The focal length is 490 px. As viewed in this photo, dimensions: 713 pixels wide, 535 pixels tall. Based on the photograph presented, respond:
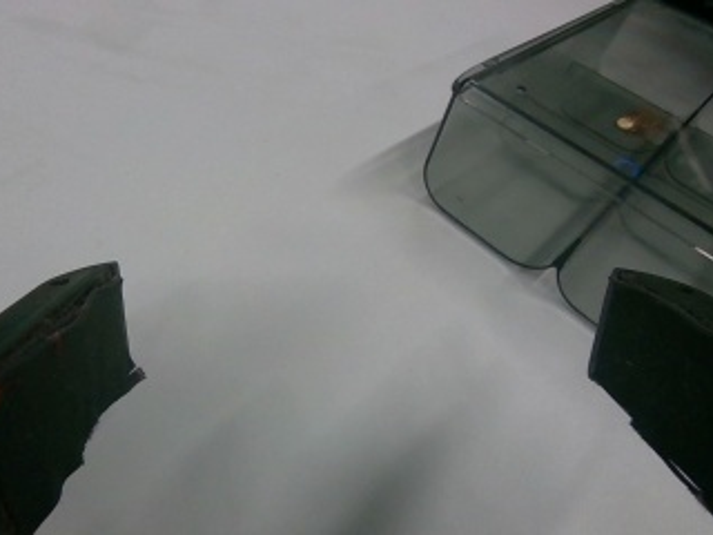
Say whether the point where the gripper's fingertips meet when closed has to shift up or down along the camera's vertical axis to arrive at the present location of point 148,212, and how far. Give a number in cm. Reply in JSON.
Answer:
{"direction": "up", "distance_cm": 2.6}

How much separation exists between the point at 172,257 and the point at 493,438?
11.1cm

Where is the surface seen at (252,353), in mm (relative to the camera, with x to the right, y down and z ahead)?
(-30, 25, 137)

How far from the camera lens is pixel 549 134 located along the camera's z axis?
0.155 m

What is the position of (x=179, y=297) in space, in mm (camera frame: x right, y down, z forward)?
(-54, 9, 143)

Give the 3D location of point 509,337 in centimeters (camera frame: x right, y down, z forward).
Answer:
(4.9, 2.3, 16.3)

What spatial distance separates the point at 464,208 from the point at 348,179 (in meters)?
0.047

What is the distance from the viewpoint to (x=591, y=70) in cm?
29.3

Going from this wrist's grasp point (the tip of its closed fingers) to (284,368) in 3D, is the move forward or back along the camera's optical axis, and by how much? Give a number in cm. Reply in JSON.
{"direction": "forward", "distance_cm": 2.3}

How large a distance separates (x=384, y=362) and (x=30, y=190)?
0.131m

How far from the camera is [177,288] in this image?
0.474 ft

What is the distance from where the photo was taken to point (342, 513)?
116 millimetres

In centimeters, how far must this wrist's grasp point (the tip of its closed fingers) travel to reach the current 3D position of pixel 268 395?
4.0

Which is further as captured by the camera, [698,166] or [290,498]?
[698,166]

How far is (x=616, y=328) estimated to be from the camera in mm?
91

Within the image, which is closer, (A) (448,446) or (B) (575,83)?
(A) (448,446)

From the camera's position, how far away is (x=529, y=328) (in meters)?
0.168

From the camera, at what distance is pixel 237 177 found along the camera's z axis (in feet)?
0.595

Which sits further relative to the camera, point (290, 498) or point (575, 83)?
point (575, 83)

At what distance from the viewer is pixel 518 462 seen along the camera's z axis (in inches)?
5.36

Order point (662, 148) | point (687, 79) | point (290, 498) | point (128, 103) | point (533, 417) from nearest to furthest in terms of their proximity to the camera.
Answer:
1. point (290, 498)
2. point (533, 417)
3. point (128, 103)
4. point (662, 148)
5. point (687, 79)

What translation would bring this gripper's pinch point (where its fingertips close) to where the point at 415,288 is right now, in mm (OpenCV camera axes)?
(20, 0, 53)

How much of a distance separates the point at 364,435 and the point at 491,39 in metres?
0.275

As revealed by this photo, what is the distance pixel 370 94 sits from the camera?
240mm

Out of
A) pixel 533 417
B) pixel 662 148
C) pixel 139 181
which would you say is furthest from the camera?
pixel 662 148

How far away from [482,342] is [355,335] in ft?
0.138

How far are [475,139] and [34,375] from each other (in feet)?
0.484
